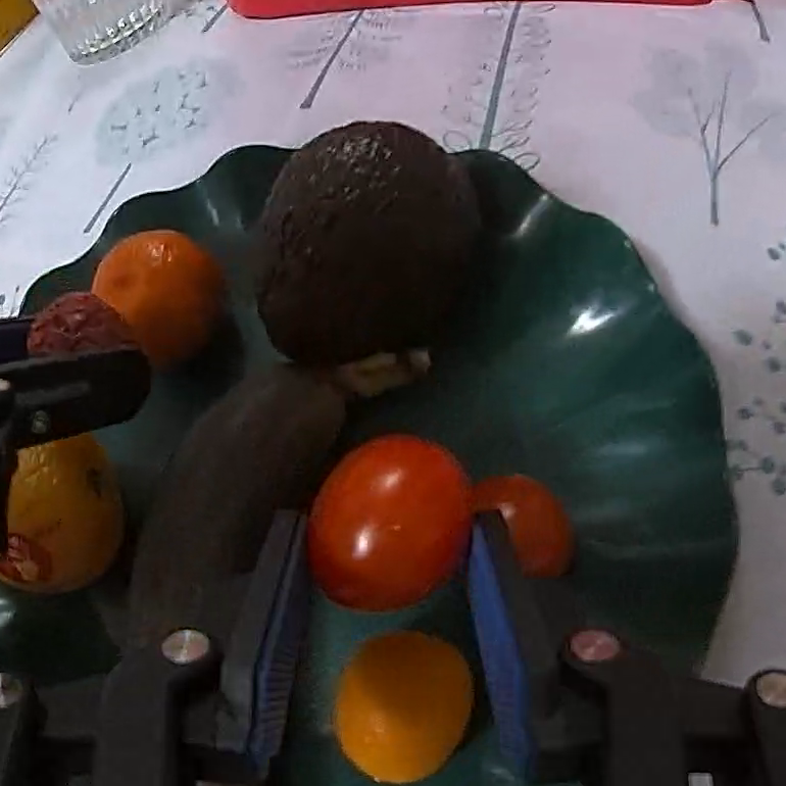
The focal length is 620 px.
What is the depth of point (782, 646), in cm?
13.1
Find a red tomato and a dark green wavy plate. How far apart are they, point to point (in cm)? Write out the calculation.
Red tomato: pixel (392, 512), depth ≈ 11.0 cm
Dark green wavy plate: pixel (568, 375), depth ≈ 16.9 cm
Gap in the image plane ≈ 5.5 cm
Depth gap = 16.9 - 11.0 = 5.9 cm
Distance = sqrt(gap in the image plane^2 + depth gap^2) = sqrt(5.5^2 + 5.9^2) = 8.1 cm
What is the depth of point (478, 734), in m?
0.131
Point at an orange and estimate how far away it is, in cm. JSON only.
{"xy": [403, 706], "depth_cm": 11.8}
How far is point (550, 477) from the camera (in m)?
0.160
